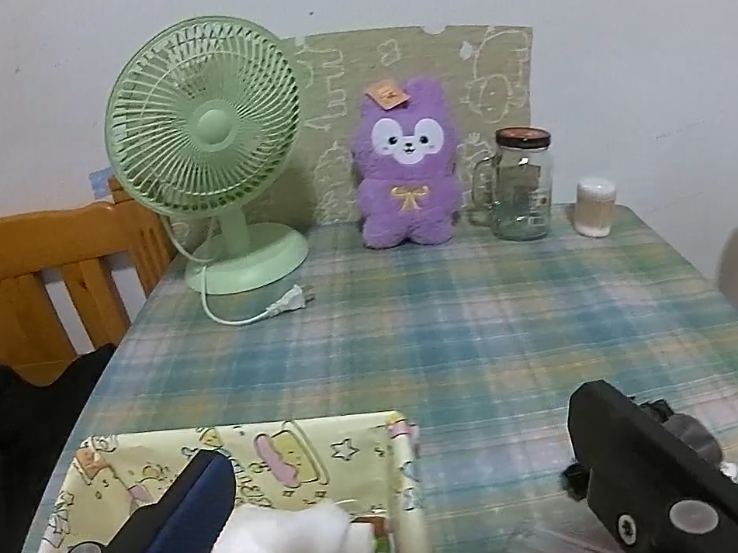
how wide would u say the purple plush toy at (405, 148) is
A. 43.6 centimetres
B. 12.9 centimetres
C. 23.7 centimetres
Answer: B. 12.9 centimetres
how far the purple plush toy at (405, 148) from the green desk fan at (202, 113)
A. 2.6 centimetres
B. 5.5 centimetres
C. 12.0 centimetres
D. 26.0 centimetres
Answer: D. 26.0 centimetres
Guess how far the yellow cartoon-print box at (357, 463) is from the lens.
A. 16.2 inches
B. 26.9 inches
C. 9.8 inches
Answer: C. 9.8 inches
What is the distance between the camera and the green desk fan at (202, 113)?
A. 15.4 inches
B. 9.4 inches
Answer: A. 15.4 inches
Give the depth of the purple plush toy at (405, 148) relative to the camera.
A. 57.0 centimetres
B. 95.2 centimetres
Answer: A. 57.0 centimetres
